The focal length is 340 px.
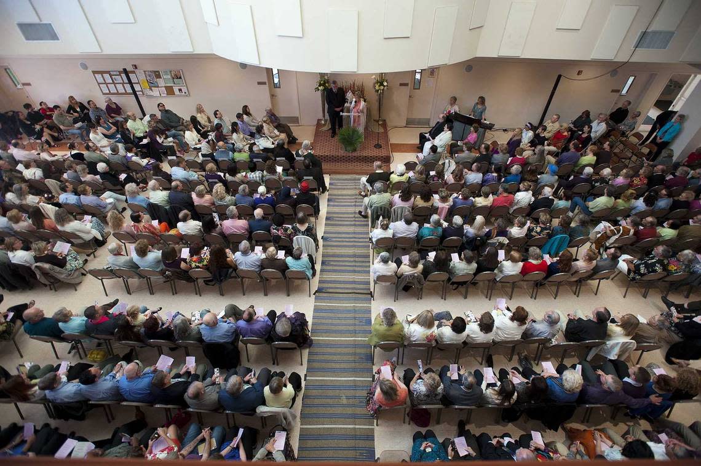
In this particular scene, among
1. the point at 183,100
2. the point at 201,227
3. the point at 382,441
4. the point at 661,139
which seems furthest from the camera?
the point at 183,100

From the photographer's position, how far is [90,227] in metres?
7.47

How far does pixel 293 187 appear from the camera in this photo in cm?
883

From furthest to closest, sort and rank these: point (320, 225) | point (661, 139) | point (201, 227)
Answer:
point (661, 139) → point (320, 225) → point (201, 227)

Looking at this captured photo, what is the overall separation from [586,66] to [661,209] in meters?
7.57

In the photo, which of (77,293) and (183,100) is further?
(183,100)

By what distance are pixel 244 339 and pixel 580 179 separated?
29.6 ft

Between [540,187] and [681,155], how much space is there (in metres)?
6.29

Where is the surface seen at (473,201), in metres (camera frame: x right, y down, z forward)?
(2.93, -0.74, 8.06)

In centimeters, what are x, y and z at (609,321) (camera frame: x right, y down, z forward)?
(425, 146, 558)

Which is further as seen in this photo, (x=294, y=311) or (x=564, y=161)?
(x=564, y=161)

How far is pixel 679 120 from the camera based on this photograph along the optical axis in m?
10.8

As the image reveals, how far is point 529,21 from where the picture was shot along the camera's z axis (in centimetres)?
991

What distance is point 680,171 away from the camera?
360 inches

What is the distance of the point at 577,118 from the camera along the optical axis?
12.8m

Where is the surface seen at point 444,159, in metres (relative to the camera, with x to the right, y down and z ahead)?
(3.02, -2.36, 10.92)

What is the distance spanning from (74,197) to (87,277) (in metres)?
2.06

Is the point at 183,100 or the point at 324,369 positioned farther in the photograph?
the point at 183,100

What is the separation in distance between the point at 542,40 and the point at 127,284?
12.9 meters

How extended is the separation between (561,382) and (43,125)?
57.4 ft

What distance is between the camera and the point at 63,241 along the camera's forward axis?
25.3ft

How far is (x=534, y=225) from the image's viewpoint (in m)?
7.48

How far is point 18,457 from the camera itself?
942 millimetres
